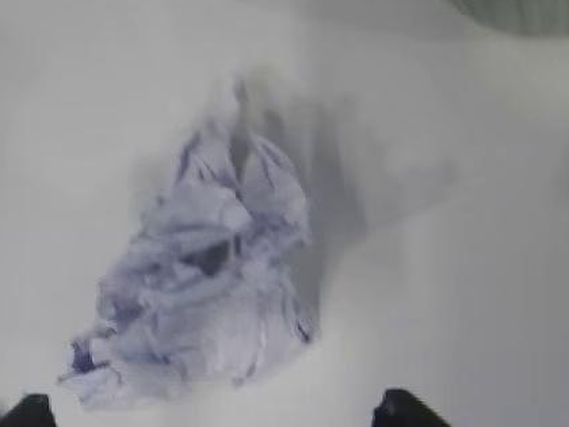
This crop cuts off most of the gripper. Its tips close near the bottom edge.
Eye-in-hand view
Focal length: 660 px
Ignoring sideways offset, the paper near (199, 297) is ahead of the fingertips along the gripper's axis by 8.3 centimetres.
